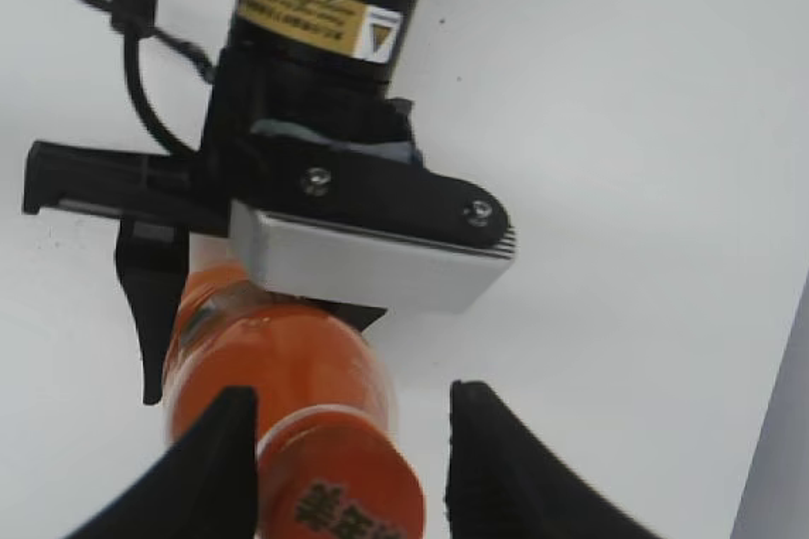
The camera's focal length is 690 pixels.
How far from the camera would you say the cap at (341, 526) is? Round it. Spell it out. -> twelve centimetres
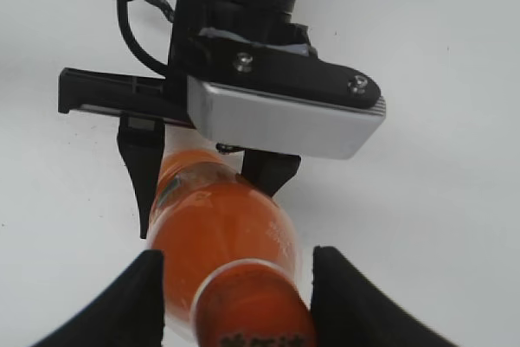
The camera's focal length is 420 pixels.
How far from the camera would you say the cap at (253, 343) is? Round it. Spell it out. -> ten centimetres
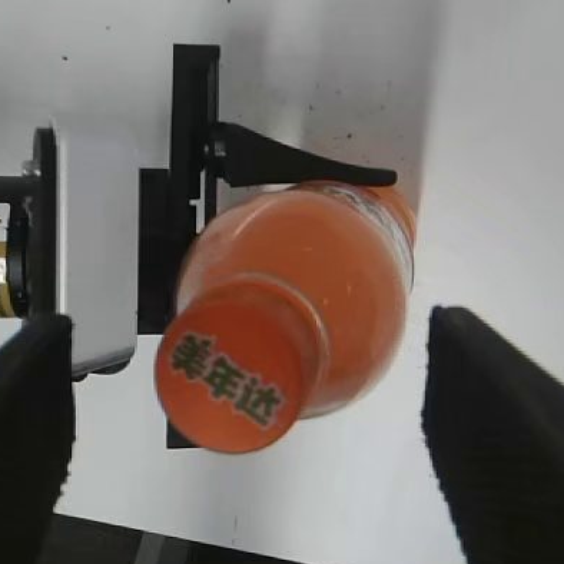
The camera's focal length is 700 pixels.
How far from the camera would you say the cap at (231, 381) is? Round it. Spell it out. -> twelve centimetres
